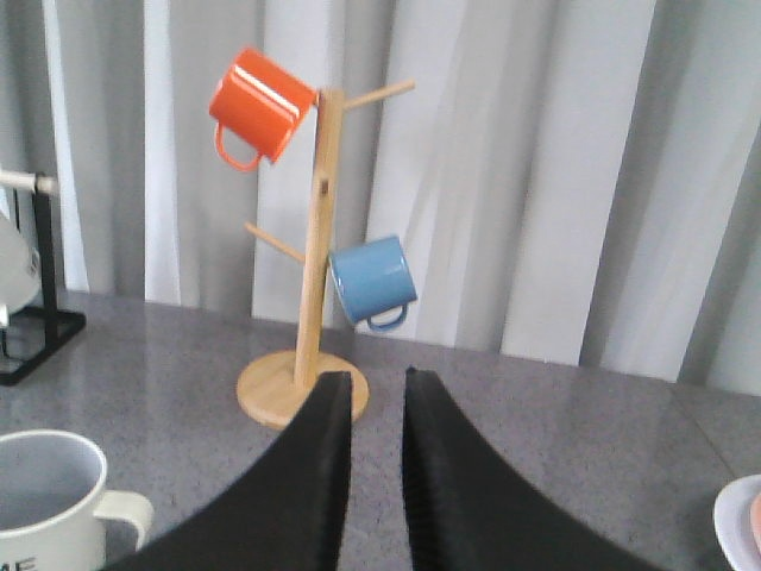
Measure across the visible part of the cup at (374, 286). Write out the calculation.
Actual size ≈ 6.7 cm
Edge pixels: (339, 297), (410, 276)
Size in the image = √((410 - 339)² + (297 - 276)²) = 74 px
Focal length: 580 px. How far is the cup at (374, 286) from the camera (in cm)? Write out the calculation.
Distance = focal length × actual size / size in the image = 580 × 6.7 / 74 = 52.5 cm
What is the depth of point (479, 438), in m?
0.088
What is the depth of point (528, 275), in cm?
68.1
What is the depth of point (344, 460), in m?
0.095
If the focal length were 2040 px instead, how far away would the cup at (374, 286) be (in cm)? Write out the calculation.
Distance = focal length × actual size / size in the image = 2040 × 6.7 / 74 = 184.7 cm
